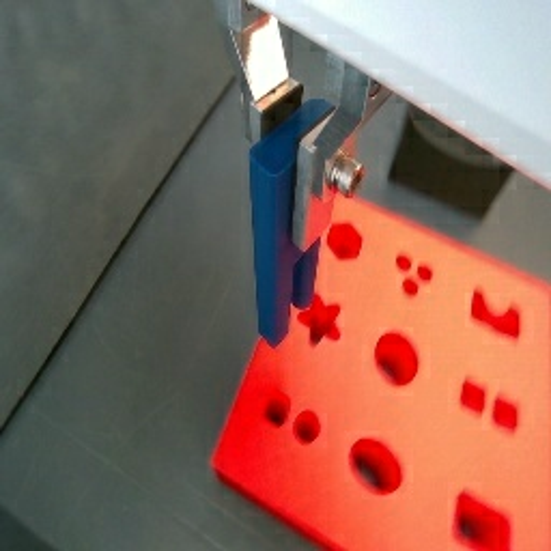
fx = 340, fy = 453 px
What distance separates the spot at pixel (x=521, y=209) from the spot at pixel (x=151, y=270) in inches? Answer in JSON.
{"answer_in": 18}
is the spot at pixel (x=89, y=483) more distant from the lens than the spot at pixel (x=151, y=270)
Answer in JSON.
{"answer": false}
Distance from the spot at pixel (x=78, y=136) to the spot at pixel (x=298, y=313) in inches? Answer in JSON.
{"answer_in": 10}
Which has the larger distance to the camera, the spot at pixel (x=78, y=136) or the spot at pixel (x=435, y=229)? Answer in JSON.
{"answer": "spot at pixel (x=435, y=229)"}
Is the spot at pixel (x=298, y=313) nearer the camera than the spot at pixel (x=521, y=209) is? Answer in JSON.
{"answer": true}
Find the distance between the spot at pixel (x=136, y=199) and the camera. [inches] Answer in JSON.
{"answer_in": 15}
